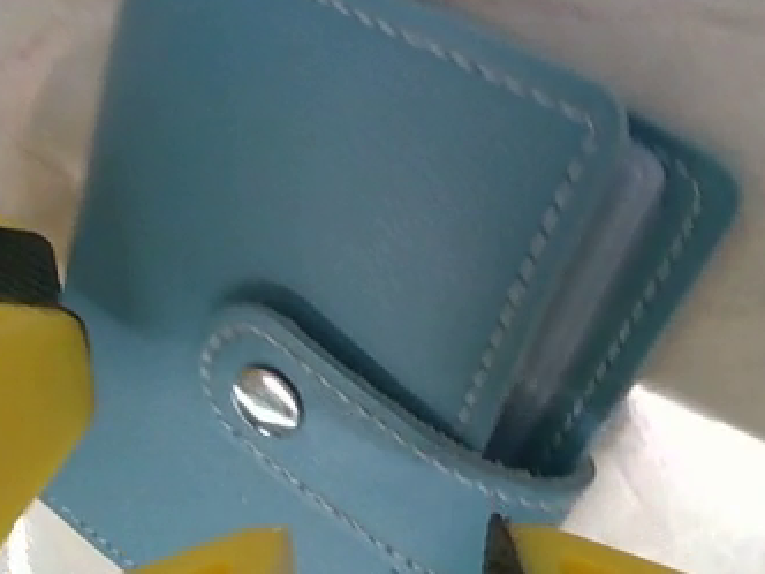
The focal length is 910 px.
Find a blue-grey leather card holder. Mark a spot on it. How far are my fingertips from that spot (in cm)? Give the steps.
Where the fingertips would meet: at (393, 572), depth ≈ 9.3 cm
Blue-grey leather card holder: at (346, 199), depth ≈ 10.3 cm
Forward = object depth - fingertip depth = 10.3 - 9.3 = 1.0 cm
Right of the fingertips ≈ -0.5 cm
Down from the fingertips ≈ -3.9 cm
Distance = √(forward² + right² + down²) = √(1.0² + (-0.5)² + (-3.9)²) = 4.1 cm
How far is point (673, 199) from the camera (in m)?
0.098
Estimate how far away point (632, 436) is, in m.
0.114
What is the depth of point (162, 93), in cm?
11.6
